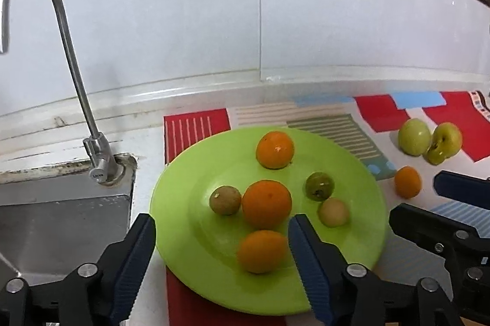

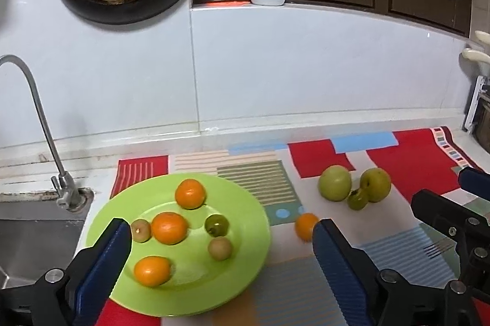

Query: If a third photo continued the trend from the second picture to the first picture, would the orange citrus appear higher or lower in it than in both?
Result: higher
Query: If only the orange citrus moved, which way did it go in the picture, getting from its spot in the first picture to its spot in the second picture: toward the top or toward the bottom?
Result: toward the bottom
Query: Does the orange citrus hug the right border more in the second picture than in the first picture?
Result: no
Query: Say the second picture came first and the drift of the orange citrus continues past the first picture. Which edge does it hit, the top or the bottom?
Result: the top
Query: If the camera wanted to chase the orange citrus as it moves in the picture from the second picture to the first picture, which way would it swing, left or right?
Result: right
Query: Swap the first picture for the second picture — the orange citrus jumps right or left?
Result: left
